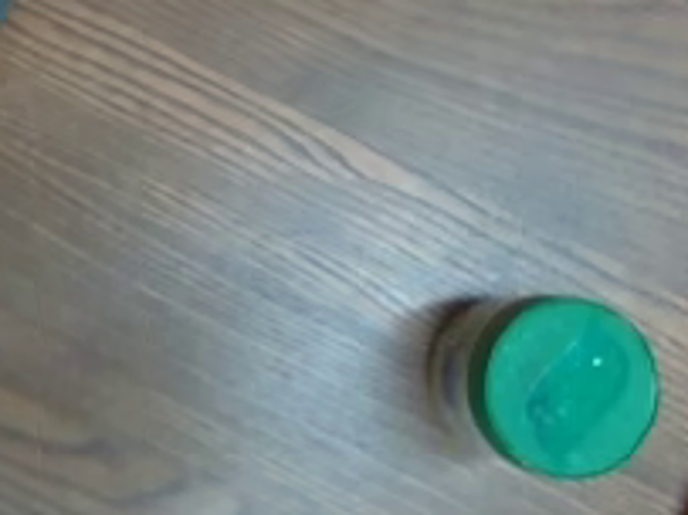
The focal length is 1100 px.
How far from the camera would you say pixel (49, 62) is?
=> Roughly 0.464 m.
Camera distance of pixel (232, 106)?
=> I'd estimate 0.477 m.
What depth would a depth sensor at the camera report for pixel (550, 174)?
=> Looks like 0.498 m.
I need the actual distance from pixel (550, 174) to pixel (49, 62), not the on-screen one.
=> ~0.226 m
